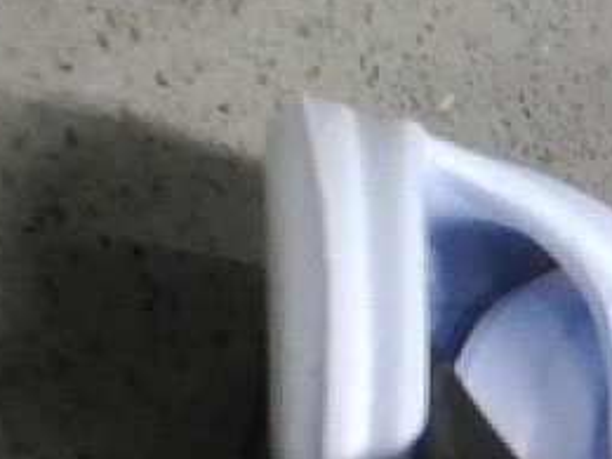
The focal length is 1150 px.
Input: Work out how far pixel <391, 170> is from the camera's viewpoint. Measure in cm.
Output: Pixel <391, 170> sits about 11.5 cm away.
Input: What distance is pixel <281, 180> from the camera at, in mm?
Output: 118 mm or so.
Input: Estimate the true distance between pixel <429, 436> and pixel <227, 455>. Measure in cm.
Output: roughly 1.8 cm
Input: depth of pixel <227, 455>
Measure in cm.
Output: Close to 9.6 cm.
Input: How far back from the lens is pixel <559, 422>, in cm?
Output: I'd estimate 15.9 cm.
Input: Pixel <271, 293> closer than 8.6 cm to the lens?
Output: No
